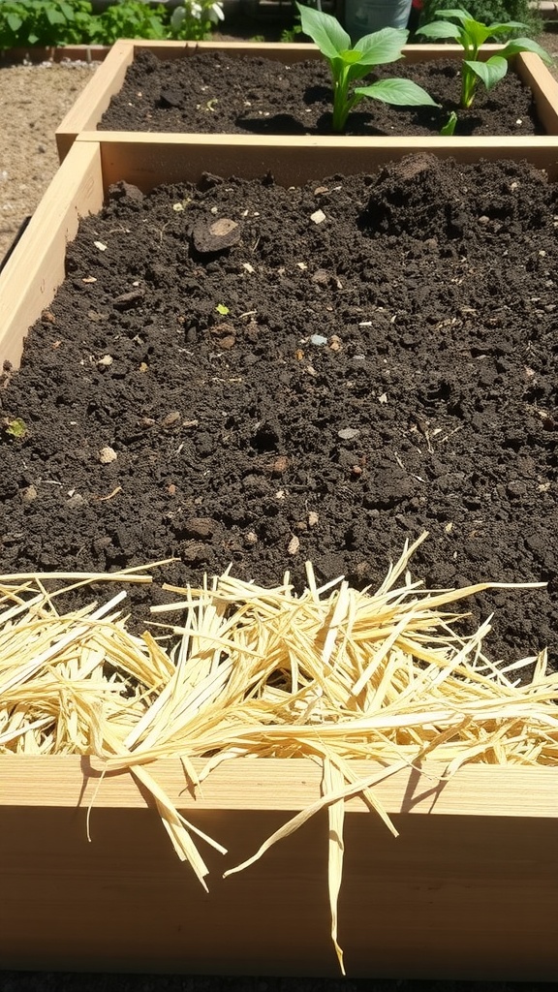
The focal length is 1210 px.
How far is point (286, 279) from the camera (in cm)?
248.7
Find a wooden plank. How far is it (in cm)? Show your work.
Position in the image: (95, 96)
Endpoints: (58, 158), (131, 42)
Size in the image = sqrt((131 - 58)^2 + (158 - 42)^2) = 137 px
True size: about 33.9 cm
Depth = focal length * true size / size in the image = 1210 * 33.9 / 137 = 299.4 cm
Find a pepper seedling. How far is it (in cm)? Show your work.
Position in the image: (474, 45)
Endpoints: (418, 28), (551, 65)
Size in the image = sqrt((551 - 418)^2 + (65 - 28)^2) = 138 px
True size: about 34.0 cm
Depth = focal length * true size / size in the image = 1210 * 34.0 / 138 = 298.1 cm
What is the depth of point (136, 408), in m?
2.248
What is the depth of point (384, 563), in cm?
201.4
